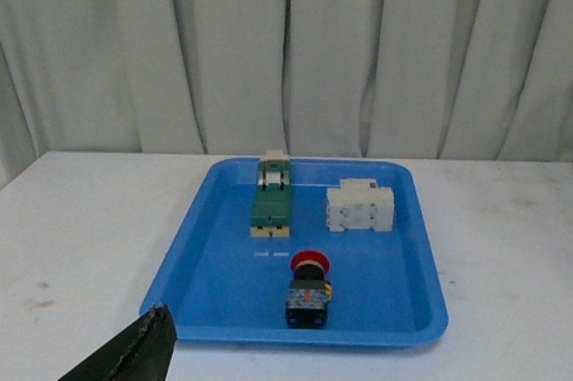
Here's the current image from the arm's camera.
> To get the blue tray at [412, 261] out of the picture by the shortest sideways route, do I slide it left or right?
Right.
> In a horizontally flipped print of this photo, which half, left or right, should you tell a friend to check for the part of the blue tray at [412, 261]?
Left.
